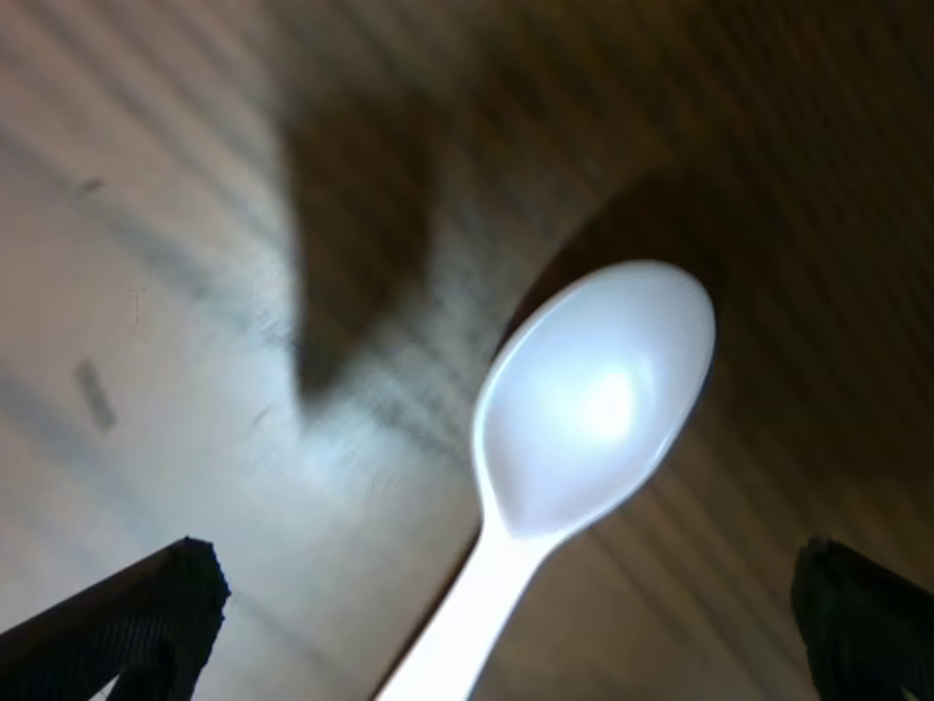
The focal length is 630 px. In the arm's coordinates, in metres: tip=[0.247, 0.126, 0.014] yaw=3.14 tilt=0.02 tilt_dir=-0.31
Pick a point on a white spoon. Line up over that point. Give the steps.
White spoon: at (588, 392)
Spot straight below the gripper: (499, 492)
Gap right in the image ≈ 0.015 m
Gap up in the image ≈ 0.021 m
Image right, in the arm's axes = (cos(yaw), sin(yaw)) = (cos(3.14), sin(3.14)) = (-1.000, 0.002)
Image up, in the arm's axes = (-sin(yaw), cos(yaw)) = (-0.002, -1.000)
Move = gap right × image right + gap up × image up = 0.015 × (-1.000, 0.002) + 0.021 × (-0.002, -1.000) = (-0.015, -0.021) m
New position = tip + move = (0.247, 0.126) + (-0.015, -0.021) = (0.232, 0.105) m
Length of the move = √((-0.015)² + (-0.021)²) = 0.026 m
Lined up already (within 0.02 m)? 0.026 ≥ 0.02, so no
